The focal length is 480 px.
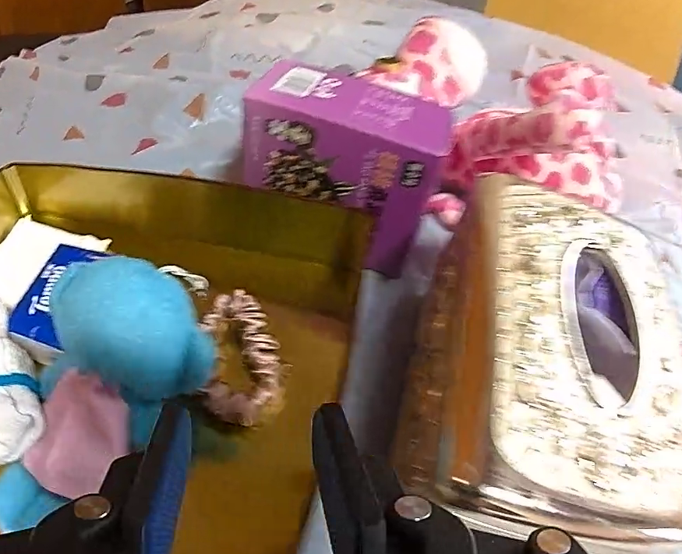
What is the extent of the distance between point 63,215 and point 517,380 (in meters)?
0.327

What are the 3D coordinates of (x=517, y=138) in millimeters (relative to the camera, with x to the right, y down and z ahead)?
(111, -84, 273)

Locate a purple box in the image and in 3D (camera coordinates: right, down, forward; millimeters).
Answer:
(340, 150), at (1, -71, 264)

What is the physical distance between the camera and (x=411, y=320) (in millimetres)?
296

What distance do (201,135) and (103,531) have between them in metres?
0.386

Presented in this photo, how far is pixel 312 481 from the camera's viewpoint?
0.713 ft

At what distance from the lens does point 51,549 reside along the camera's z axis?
56mm

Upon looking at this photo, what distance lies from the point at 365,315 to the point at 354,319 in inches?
0.66

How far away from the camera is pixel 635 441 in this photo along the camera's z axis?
0.143m

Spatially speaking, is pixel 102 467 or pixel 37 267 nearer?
pixel 102 467

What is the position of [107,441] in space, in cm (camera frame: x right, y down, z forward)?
(-10.2, 7.4, 18.7)

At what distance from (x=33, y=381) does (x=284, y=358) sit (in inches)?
5.34

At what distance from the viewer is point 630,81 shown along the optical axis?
61.0cm

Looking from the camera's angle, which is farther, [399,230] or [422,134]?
[399,230]

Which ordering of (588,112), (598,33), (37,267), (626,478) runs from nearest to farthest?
(626,478) → (588,112) → (37,267) → (598,33)

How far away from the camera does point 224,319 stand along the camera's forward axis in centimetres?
26.7

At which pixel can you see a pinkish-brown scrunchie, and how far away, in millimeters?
(246,361), 255 millimeters

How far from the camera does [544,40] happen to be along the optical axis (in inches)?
24.69

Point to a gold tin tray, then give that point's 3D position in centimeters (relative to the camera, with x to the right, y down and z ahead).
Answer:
(184, 213), at (-10.2, -4.3, 30.3)

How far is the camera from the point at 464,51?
334mm

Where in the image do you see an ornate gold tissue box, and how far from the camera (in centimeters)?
(574, 368), 15.7 centimeters

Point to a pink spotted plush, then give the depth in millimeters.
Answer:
(535, 135), 260 millimeters

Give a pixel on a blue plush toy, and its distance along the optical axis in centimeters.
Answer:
(121, 329), 19.2 centimeters
